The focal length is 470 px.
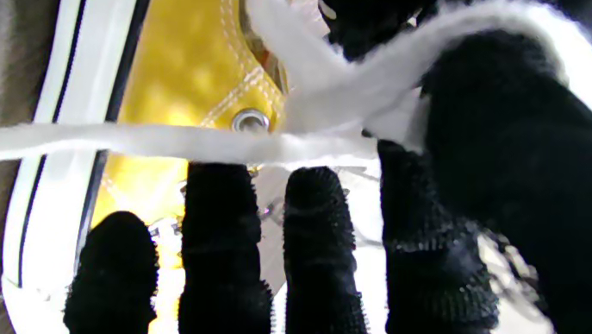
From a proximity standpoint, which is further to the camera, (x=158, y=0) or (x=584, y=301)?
(x=158, y=0)

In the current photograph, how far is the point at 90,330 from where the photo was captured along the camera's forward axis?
98mm

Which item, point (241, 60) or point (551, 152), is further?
point (241, 60)

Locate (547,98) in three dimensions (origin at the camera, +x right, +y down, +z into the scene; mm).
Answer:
(38, -10, 71)

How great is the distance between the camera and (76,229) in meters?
0.164

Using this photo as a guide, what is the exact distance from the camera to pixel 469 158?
7.5 centimetres

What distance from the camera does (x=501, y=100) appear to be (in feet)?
0.244

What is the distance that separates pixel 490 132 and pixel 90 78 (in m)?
0.115

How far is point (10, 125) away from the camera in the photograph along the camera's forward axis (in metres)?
0.149

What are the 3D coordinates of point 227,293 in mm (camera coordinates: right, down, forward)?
(-16, 30, 112)

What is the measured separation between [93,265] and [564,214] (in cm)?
9.3

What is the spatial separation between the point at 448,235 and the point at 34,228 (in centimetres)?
13.6

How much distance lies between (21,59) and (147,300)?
0.089 meters

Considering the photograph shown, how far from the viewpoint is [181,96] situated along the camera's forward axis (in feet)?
0.466

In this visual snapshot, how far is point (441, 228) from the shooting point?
0.104 meters

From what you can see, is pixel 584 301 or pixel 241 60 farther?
pixel 241 60

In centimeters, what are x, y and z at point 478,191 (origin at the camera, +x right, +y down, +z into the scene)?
(2.9, 0.4, 7.3)

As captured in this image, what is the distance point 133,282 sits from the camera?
0.105 m

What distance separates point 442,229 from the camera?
0.343 ft

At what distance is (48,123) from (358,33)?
102 millimetres

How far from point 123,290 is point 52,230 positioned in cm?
7.3
